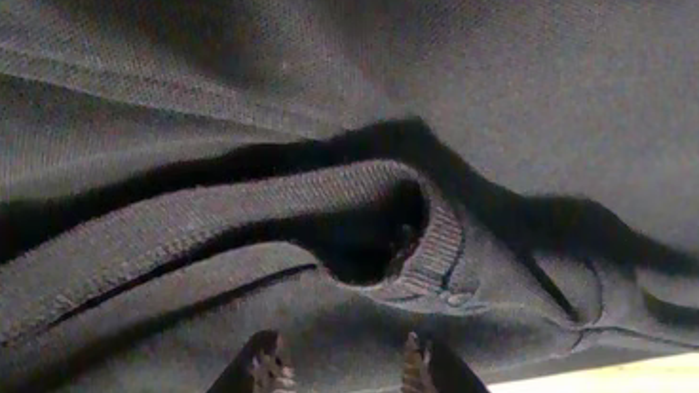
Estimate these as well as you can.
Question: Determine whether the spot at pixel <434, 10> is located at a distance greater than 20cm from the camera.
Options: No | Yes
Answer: No

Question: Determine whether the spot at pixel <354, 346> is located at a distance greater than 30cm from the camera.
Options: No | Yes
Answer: No

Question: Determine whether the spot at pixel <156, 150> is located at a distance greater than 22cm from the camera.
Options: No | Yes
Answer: No

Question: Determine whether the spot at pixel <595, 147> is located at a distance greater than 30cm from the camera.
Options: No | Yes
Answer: No

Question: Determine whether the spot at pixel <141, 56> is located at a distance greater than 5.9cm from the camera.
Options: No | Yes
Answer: Yes

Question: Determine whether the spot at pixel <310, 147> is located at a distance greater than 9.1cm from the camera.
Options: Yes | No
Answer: Yes

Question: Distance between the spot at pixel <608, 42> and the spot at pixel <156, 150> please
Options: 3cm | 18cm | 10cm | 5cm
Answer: 10cm

